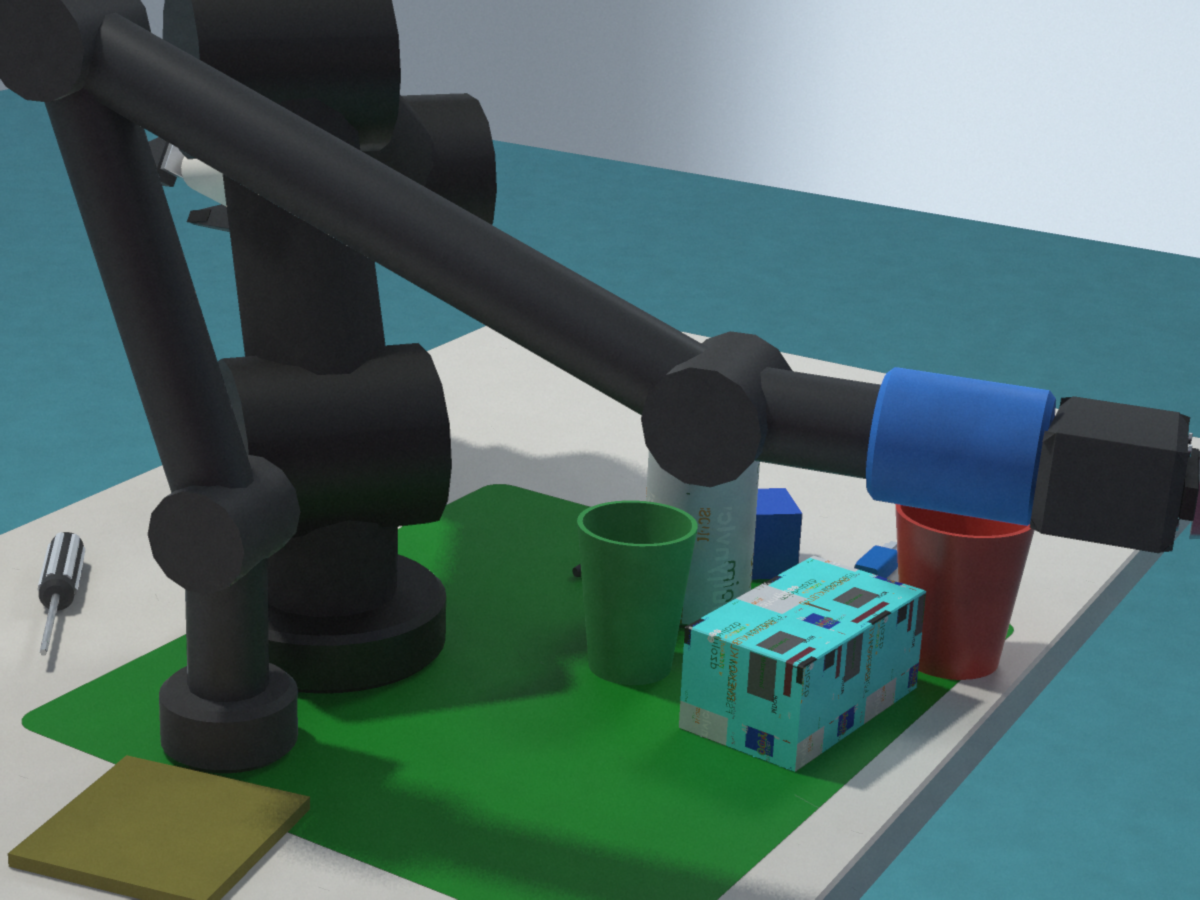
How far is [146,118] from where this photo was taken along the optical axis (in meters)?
0.989

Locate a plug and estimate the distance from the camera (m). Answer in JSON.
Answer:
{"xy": [879, 560], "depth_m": 1.347}

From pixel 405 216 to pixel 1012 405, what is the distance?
28.0 centimetres

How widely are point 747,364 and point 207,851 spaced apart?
34.4 centimetres

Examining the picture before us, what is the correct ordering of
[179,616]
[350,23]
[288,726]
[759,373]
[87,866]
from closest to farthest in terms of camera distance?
[759,373], [87,866], [288,726], [350,23], [179,616]

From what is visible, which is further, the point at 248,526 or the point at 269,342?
the point at 269,342

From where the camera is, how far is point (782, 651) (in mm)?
1106

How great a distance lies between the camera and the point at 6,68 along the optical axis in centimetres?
99.8

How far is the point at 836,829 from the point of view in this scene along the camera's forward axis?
3.476ft

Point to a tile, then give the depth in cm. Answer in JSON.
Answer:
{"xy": [160, 832], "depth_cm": 101.5}

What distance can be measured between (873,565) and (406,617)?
0.319 metres

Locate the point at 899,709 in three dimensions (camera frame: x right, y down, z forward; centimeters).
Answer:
(16.6, 14.4, 118.4)

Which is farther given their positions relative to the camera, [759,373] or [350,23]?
[350,23]

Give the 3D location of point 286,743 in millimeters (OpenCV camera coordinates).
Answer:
(-161, 151, 1098)

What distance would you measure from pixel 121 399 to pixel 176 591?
115.27 inches

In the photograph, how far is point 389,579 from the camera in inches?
47.38

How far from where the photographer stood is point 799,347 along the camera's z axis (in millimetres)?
4639

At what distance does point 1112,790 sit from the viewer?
2.839 meters

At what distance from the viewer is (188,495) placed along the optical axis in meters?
1.038
